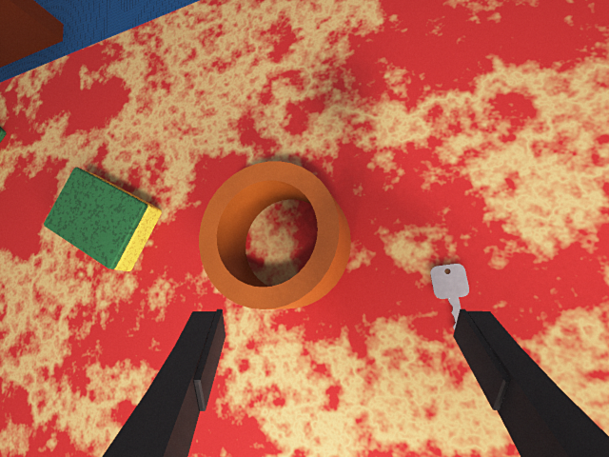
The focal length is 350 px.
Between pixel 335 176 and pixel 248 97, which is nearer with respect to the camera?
pixel 335 176

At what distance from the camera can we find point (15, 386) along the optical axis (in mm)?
339

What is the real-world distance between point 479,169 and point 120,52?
15.55 inches

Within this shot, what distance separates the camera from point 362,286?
265 mm

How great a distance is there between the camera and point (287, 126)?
1.026 feet

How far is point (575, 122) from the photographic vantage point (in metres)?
0.247

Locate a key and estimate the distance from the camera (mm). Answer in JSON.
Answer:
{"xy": [450, 285], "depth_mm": 245}

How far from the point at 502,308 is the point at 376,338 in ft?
0.287

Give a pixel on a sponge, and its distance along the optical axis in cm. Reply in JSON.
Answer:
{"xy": [102, 220], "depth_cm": 31.8}

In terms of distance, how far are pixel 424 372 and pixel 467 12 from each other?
284mm

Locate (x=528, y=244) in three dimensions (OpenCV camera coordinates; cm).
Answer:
(15.3, 1.1, 23.9)

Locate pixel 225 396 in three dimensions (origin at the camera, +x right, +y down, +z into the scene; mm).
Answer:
(-62, 133, 277)

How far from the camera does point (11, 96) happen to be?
43.4 cm

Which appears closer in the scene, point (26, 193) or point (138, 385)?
point (138, 385)

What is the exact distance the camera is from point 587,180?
23.7 cm

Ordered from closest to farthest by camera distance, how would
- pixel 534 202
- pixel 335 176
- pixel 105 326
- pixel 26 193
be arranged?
pixel 534 202 < pixel 335 176 < pixel 105 326 < pixel 26 193

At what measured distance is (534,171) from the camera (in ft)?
0.813

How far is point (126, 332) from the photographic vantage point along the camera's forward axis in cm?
31.6

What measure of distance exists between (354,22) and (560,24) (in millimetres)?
160
